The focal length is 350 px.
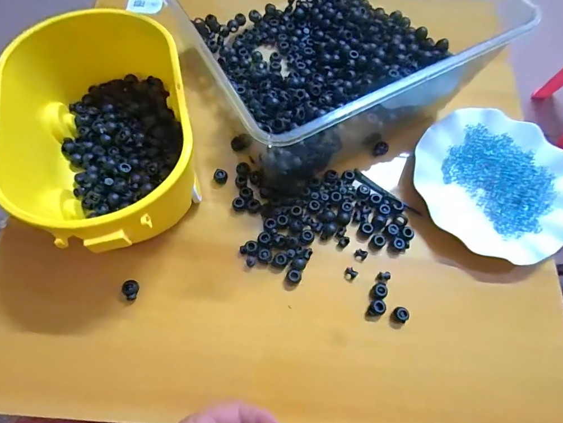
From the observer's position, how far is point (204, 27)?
465mm

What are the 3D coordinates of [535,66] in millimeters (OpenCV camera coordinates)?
(808, -461, 1111)

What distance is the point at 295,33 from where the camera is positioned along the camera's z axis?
48.7cm

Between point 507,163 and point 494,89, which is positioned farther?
point 494,89

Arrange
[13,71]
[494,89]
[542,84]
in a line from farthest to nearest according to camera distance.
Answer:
[542,84]
[494,89]
[13,71]

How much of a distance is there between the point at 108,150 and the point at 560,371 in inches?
20.50

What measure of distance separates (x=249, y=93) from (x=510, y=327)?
388mm

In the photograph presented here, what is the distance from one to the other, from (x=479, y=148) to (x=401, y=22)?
19.1 cm

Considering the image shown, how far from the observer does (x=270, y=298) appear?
14.23 inches

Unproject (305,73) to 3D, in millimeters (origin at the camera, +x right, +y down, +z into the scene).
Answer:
(30, -176, 448)

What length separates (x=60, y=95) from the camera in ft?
1.301

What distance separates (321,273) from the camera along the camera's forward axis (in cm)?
37.2

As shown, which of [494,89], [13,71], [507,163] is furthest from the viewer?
[494,89]

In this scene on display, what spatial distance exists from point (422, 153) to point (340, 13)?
0.746 feet

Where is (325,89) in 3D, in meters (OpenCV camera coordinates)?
(0.052, -0.146, 0.418)

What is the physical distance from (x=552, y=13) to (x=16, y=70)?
135.4 centimetres

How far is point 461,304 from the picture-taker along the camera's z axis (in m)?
0.367

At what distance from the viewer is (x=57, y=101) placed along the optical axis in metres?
0.395

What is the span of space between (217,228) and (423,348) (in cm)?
24.8

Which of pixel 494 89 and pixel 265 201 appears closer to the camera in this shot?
pixel 265 201

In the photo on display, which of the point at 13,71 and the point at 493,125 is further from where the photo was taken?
the point at 493,125

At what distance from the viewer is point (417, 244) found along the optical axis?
382 millimetres

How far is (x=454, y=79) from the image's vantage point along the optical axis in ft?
1.287
